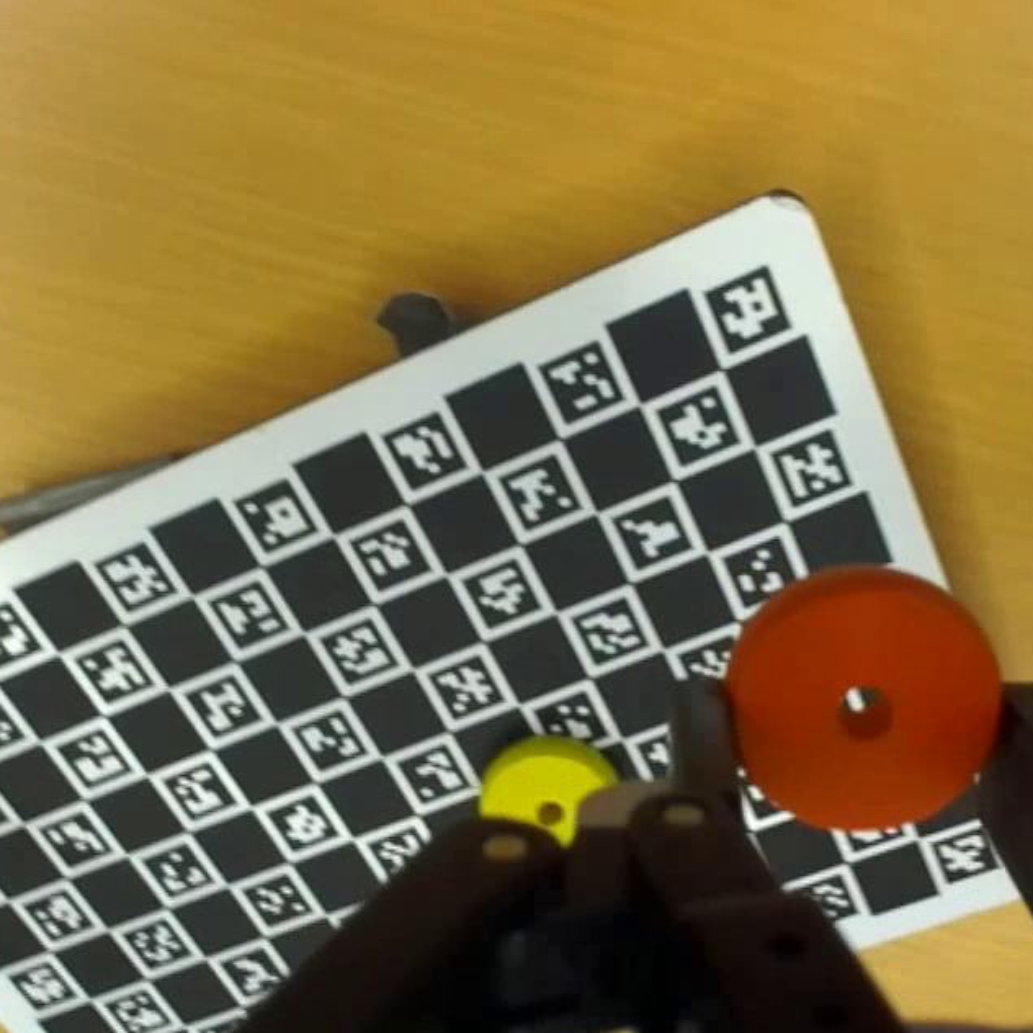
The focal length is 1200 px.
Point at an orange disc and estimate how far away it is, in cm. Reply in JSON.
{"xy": [860, 667], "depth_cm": 16.0}
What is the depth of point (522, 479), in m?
0.28
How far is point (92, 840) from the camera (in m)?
0.33
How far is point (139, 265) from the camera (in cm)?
28.3
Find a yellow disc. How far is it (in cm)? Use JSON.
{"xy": [548, 770], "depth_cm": 30.2}
